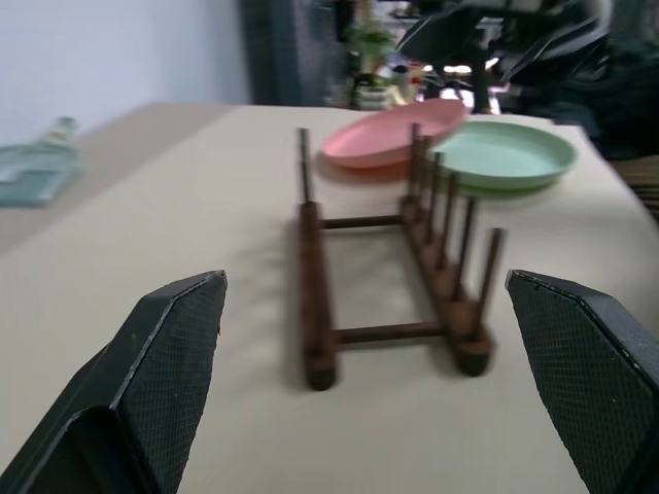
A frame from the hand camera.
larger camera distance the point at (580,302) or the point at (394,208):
The point at (394,208)
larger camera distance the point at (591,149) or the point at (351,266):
The point at (591,149)
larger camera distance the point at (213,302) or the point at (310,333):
The point at (310,333)
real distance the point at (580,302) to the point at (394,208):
0.35 metres
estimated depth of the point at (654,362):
0.06 metres
